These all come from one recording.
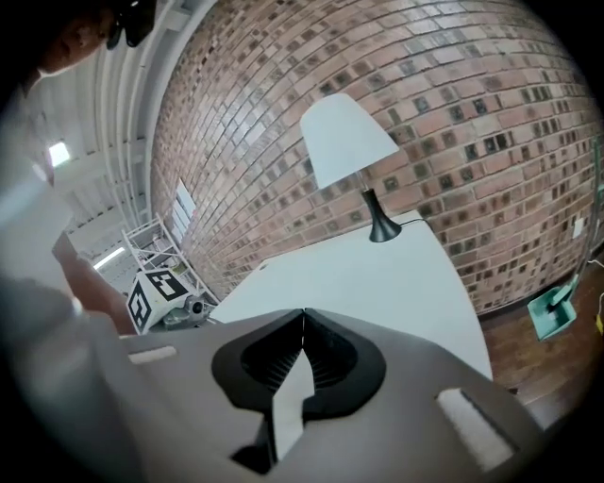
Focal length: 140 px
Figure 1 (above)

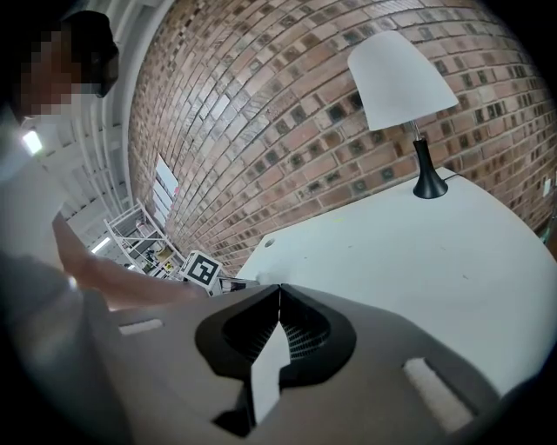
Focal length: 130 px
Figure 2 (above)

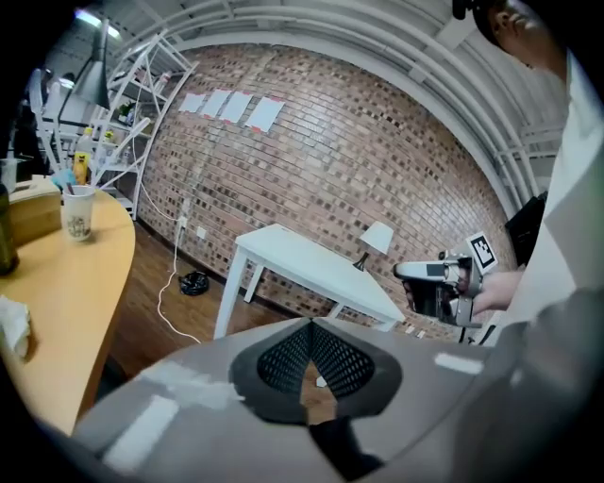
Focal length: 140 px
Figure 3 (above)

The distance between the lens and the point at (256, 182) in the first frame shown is 23.8 inches.
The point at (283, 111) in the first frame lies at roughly 15.7 inches from the camera.
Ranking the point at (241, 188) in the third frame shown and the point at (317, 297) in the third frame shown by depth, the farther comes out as the point at (317, 297) in the third frame shown.
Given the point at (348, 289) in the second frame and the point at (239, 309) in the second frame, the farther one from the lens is the point at (348, 289) in the second frame.
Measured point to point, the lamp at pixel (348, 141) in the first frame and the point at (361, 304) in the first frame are 11.9 inches apart.
